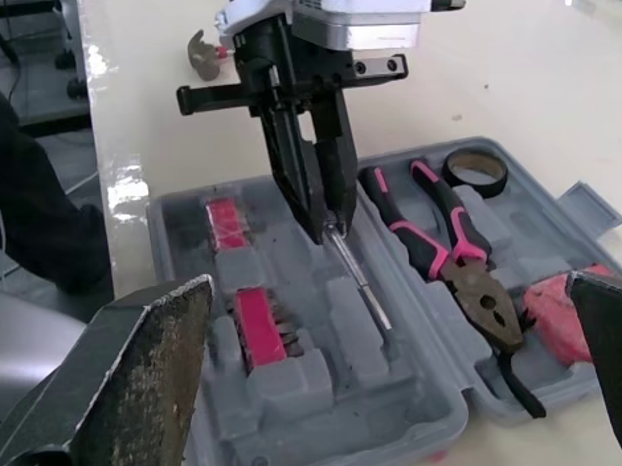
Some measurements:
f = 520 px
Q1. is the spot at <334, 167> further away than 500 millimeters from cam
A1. No

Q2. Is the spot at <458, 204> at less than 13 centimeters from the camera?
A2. No

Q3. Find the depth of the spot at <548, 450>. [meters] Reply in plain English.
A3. The distance from the camera to the spot at <548, 450> is 0.224 meters.

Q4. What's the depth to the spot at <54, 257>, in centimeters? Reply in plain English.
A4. The z-distance from the camera to the spot at <54, 257> is 99.7 centimeters.

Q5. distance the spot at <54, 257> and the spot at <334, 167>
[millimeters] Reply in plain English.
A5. From the spot at <54, 257> to the spot at <334, 167> it is 884 millimeters.

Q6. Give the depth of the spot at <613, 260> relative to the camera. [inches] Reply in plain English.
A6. From where the picture was taken, the spot at <613, 260> is about 11.3 inches away.

